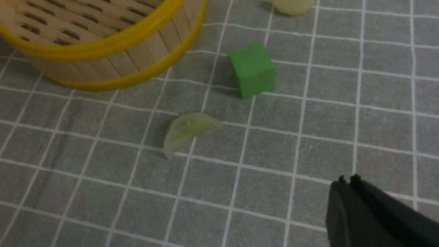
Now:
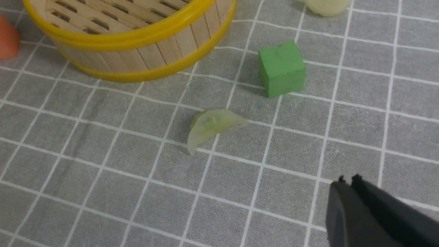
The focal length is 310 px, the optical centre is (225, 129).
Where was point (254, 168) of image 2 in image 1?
[231, 168]
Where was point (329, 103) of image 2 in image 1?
[301, 100]
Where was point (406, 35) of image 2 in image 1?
[371, 30]
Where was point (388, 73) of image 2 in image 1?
[356, 68]
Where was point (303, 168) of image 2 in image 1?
[278, 165]
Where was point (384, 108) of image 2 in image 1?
[354, 102]
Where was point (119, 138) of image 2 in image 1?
[96, 147]
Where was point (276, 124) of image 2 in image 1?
[251, 124]
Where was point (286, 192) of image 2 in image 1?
[263, 190]
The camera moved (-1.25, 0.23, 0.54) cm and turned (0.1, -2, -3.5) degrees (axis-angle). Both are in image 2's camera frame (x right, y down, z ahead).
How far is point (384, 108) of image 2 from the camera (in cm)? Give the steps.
Match in image 1: (354, 102)
Lens distortion: small
Without the rotation = (354, 102) rotated by (-0.1, 2, 3.5) degrees = (368, 111)
Disparity in x = 368 − 384 = -16 px
Pixels from centre = 368 − 225 = 143 px
Depth = (focal length × move right − pixels from centre × move ahead) / disparity = (310 × (-1.25) − 143 × 0.54) / (-16) = (-387.5 − 77.22) / (-16) = -464.72 / (-16) = 29.0 cm
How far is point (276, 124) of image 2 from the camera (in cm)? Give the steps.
Match in image 1: (251, 124)
Lens distortion: small
Without the rotation = (251, 124) rotated by (-0.1, 2, 3.5) degrees = (262, 126)
Disparity in x = 262 − 276 = -14 px
Pixels from centre = 262 − 225 = 37 px
Depth = (focal length × move right − pixels from centre × move ahead) / disparity = (310 × (-1.25) − 37 × 0.54) / (-14) = (-387.5 − 19.98) / (-14) = -407.48 / (-14) = 29.1 cm
